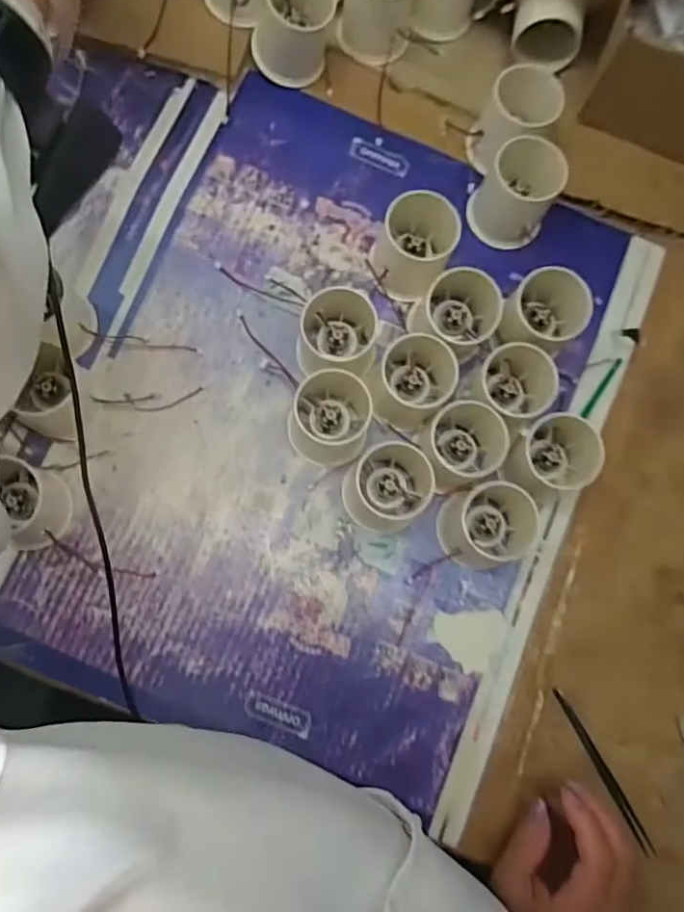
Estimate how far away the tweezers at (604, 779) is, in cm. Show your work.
Edges: (555, 687), (652, 854)
Real size across the view ≈ 13.2 cm
Apparent size = √((652 − 555)² + (854 − 687)²) = 193 px
Focal length ≈ 570 px
Depth = focal length × real size / apparent size = 570 × 13.2 / 193 = 39.0 cm
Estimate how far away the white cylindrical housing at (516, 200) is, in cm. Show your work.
Edges: (548, 140), (486, 244)
Real size across the view ≈ 8.8 cm
Apparent size = √((548 − 486)² + (244 − 140)²) = 121 px
Depth = focal length × real size / apparent size = 570 × 8.8 / 121 = 41.5 cm
